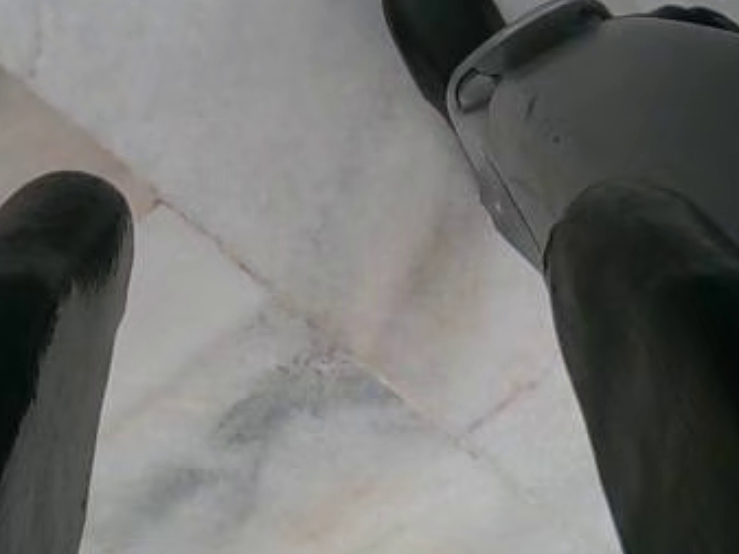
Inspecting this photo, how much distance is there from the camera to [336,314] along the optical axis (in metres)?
0.65

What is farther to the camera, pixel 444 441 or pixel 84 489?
pixel 444 441

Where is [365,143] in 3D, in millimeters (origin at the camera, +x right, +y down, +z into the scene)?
(-4, -93, 611)

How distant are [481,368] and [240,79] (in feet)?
0.92

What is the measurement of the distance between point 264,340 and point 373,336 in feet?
0.27

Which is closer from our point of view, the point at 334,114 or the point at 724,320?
the point at 724,320

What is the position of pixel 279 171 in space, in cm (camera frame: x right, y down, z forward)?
(-6.4, -7.4, 61.5)

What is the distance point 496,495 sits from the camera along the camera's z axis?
0.72m

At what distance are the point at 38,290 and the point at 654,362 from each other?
54 millimetres

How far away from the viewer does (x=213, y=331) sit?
25.80 inches

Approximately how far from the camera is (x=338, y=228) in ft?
2.07

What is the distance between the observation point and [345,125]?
1.988 ft

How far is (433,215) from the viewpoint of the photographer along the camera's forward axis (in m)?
0.63

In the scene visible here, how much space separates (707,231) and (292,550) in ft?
2.25

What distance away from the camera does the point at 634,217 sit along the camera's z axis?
0.09 meters

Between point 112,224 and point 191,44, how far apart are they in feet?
1.69

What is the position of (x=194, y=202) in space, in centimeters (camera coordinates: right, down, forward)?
(-12.7, -5.3, 61.9)

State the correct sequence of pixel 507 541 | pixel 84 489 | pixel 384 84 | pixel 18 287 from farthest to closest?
1. pixel 507 541
2. pixel 384 84
3. pixel 84 489
4. pixel 18 287

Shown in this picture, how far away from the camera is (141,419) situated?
680 millimetres

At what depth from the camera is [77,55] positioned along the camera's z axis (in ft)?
1.89

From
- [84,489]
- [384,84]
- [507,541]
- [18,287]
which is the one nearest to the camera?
[18,287]

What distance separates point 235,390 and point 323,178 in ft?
0.59

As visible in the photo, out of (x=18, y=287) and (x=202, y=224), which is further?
(x=202, y=224)
